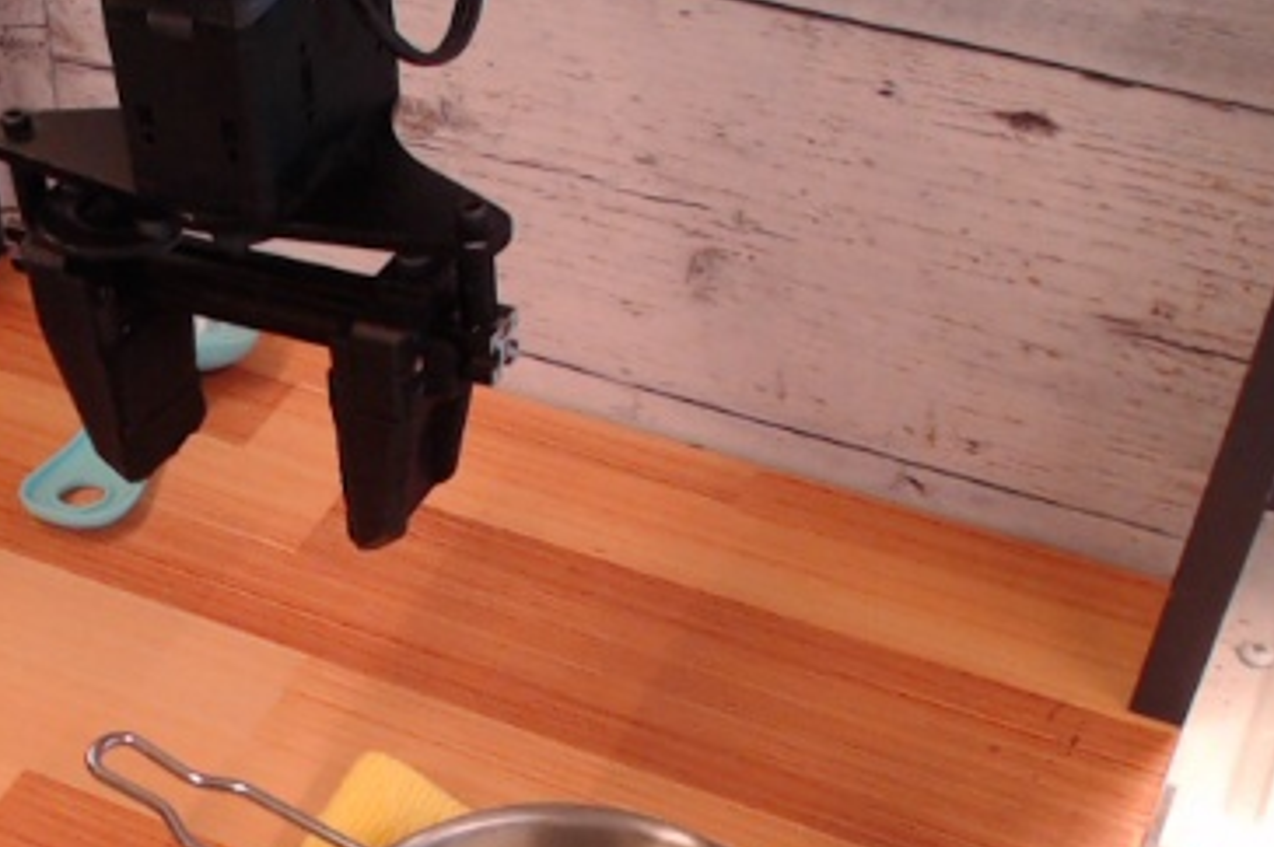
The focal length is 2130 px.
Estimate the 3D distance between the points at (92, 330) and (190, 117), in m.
0.054
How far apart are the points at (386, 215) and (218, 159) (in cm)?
2.9
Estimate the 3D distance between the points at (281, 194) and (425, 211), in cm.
2.4
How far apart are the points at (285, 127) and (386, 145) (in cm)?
2.5
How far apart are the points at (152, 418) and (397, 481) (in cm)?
6.1
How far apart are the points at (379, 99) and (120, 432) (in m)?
0.079
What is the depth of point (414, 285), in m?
0.351
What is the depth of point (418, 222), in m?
0.344
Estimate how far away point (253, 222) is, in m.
0.351
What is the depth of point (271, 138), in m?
0.341
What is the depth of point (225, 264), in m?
0.374
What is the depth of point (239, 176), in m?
0.346
